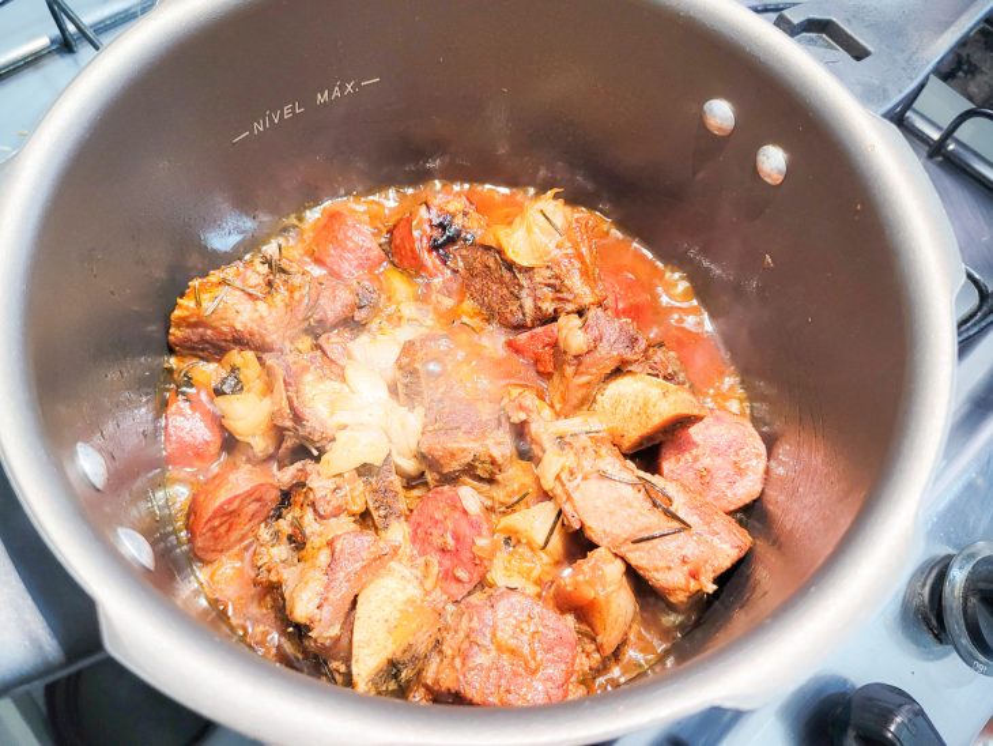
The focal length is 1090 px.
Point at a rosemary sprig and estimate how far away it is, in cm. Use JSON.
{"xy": [648, 493], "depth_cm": 34.8}
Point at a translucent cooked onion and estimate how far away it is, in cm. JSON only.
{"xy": [535, 232], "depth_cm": 39.4}
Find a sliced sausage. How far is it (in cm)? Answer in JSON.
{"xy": [505, 652], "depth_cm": 31.2}
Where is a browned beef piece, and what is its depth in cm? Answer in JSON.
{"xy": [634, 508], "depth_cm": 34.4}
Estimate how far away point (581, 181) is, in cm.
42.3
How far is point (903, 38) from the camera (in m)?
0.373
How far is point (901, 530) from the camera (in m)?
0.271
